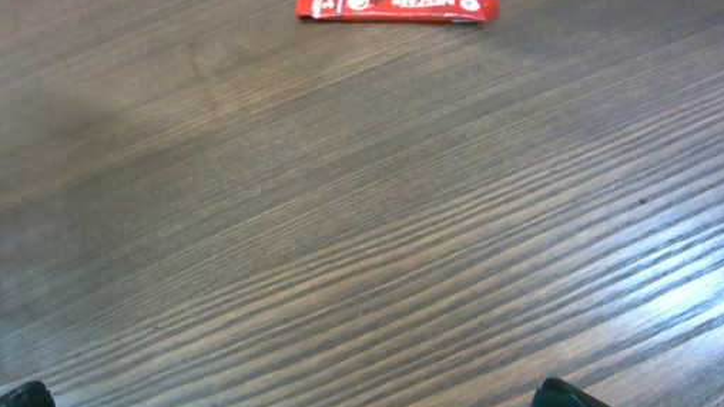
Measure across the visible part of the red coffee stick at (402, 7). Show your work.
Real size: about 15.4 cm
Edge pixels: (298, 7), (498, 7)
Size in the image = 498 - 298 = 200 px
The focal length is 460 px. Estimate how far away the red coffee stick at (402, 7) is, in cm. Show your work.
Depth = focal length * real size / size in the image = 460 * 15.4 / 200 = 35.4 cm
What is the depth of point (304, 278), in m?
0.257
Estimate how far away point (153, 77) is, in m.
0.358
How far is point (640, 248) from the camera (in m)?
0.243
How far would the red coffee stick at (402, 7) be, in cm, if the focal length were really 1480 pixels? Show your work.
Depth = focal length * real size / size in the image = 1480 * 15.4 / 200 = 114.0 cm
